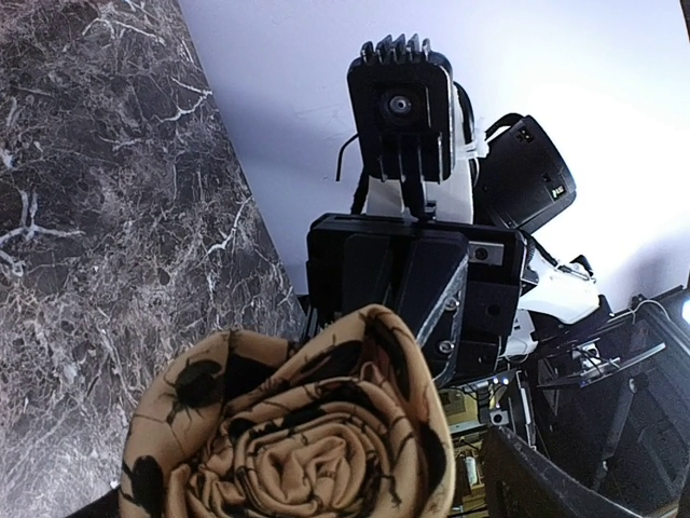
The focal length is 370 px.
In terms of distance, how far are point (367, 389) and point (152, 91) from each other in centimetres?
39.4

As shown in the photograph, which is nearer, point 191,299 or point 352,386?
point 352,386

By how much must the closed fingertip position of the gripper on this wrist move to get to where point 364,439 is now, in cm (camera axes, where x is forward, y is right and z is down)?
(-2.3, 0.4, -1.7)

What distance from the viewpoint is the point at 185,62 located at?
0.431 meters

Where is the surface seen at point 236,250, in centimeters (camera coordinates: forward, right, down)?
(45.8, -12.6, -1.2)

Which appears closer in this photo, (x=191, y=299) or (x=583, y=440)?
(x=191, y=299)

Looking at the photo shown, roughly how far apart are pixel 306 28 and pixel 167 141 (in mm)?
329

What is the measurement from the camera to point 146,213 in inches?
11.67

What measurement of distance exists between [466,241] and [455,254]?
1.1 centimetres

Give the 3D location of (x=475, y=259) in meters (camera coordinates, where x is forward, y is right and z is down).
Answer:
(0.156, 0.062, 0.000)

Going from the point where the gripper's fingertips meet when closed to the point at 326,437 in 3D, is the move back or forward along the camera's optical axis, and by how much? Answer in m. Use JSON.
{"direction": "back", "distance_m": 0.021}

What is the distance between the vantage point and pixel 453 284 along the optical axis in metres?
0.130

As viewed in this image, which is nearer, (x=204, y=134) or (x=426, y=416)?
(x=426, y=416)

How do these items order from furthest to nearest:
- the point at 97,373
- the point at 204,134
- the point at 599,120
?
1. the point at 599,120
2. the point at 204,134
3. the point at 97,373

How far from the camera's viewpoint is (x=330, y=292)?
7.27 inches

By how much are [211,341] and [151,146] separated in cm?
31.5

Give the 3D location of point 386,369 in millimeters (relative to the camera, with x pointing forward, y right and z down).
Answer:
(84, 12, 26)

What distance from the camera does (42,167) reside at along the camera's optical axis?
0.187 metres

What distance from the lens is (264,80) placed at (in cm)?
55.4

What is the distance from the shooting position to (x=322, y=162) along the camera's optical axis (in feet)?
1.992

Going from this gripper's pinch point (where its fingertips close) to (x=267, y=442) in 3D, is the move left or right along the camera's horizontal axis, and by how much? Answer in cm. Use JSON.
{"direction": "left", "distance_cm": 1.7}

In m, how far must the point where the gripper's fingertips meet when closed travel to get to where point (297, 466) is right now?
0.030

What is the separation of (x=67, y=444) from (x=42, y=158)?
0.596ft

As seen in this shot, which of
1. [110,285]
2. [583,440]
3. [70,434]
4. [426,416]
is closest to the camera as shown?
[426,416]

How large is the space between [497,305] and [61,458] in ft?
0.803

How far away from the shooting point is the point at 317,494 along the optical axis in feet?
0.205

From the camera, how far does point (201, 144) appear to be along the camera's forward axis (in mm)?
431
